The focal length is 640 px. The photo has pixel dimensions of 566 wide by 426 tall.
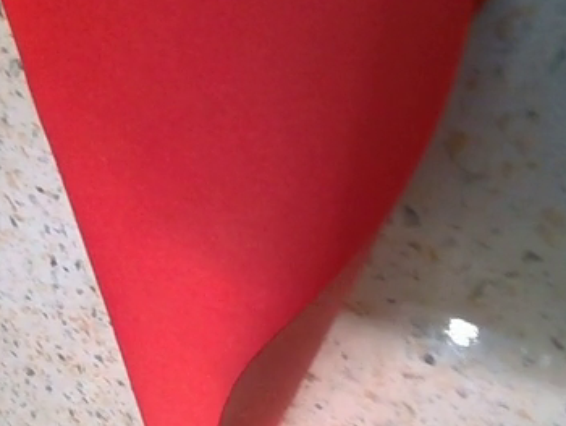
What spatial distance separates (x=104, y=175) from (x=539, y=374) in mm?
88

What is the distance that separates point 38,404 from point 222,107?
128 mm

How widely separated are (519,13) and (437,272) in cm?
3.9

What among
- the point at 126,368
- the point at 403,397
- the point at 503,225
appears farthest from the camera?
the point at 126,368

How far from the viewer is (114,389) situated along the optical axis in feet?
0.53

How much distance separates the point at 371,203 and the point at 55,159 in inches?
2.86

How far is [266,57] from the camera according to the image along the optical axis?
0.10 metres

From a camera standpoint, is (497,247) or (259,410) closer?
(497,247)

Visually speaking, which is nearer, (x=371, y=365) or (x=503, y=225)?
(x=503, y=225)

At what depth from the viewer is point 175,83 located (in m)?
0.11

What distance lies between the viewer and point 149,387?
151 mm

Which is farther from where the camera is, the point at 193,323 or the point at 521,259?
the point at 193,323

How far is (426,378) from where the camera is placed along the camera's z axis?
0.11 m

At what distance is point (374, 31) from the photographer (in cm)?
9.2

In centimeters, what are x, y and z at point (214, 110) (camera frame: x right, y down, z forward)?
(-1.2, -1.7, 10.9)

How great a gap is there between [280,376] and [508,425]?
4.3cm

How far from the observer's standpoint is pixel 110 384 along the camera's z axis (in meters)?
0.16

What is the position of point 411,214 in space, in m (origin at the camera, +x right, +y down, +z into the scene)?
(0.020, 0.000, 0.101)

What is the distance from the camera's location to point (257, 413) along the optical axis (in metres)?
0.14

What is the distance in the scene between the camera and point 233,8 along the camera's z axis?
0.10 meters

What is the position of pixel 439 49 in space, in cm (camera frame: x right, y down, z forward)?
(2.1, -2.2, 8.9)

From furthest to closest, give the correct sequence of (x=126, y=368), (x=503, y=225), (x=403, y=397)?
(x=126, y=368) → (x=403, y=397) → (x=503, y=225)

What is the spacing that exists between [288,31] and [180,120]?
2.7 centimetres
